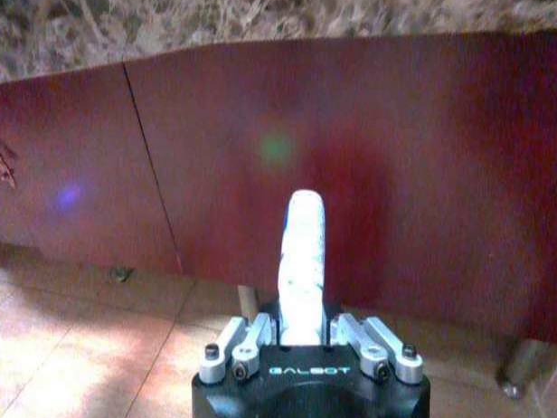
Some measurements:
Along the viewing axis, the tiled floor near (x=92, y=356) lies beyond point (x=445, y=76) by 17in.
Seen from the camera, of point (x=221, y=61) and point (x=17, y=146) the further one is point (x=17, y=146).
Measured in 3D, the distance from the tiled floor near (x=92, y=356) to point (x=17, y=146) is 17in.
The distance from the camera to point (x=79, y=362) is 31in.
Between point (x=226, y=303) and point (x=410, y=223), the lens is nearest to point (x=410, y=223).
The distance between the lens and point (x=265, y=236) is 22in.
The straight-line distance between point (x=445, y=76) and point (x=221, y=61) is 12in.
